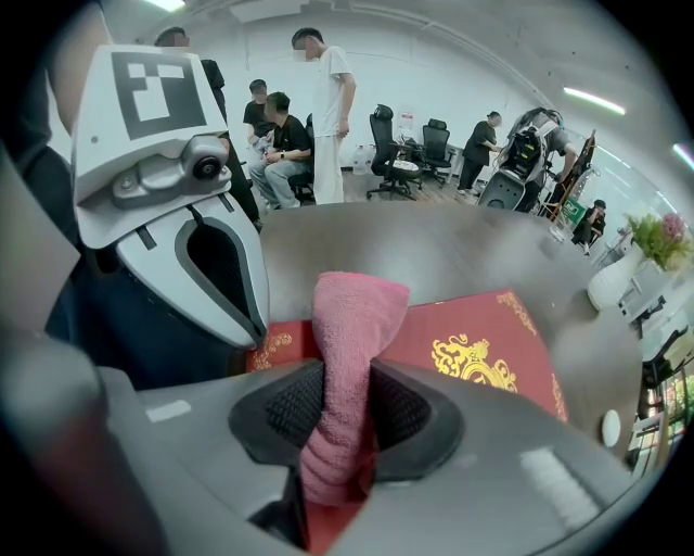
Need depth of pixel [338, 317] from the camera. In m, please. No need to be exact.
0.11 m

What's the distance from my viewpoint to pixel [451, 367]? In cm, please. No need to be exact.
10 cm

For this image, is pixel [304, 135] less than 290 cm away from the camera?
Yes

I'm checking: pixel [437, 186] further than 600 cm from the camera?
No

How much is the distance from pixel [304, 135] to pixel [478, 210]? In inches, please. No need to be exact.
62 in

